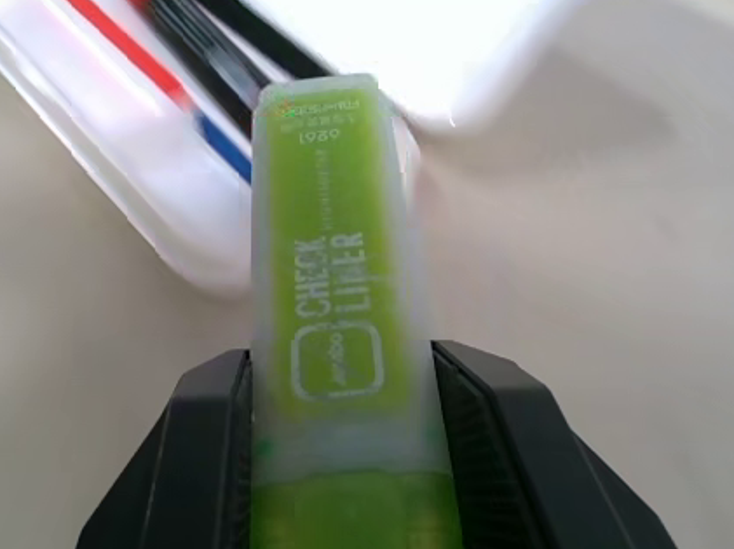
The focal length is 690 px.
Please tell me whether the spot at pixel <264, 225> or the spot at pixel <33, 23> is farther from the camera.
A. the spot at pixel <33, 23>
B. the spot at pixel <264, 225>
A
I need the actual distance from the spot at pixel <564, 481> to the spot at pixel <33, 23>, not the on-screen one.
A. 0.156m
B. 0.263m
B
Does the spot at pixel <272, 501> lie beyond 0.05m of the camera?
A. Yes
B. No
A
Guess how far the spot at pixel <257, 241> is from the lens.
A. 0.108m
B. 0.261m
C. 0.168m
A
